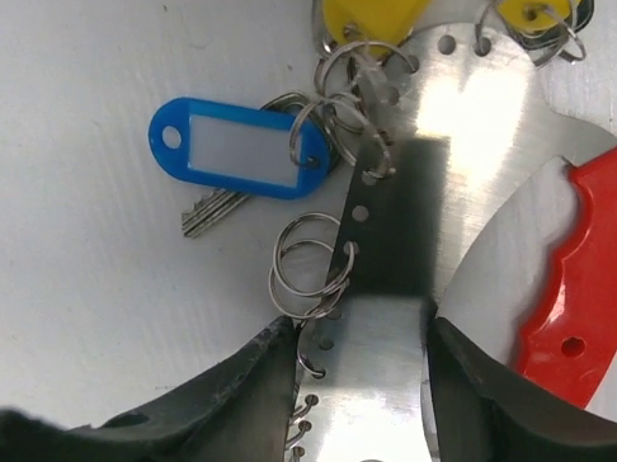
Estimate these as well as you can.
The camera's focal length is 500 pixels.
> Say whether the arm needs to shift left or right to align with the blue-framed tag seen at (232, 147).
Left
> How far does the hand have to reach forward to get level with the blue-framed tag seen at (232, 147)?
Around 28 mm
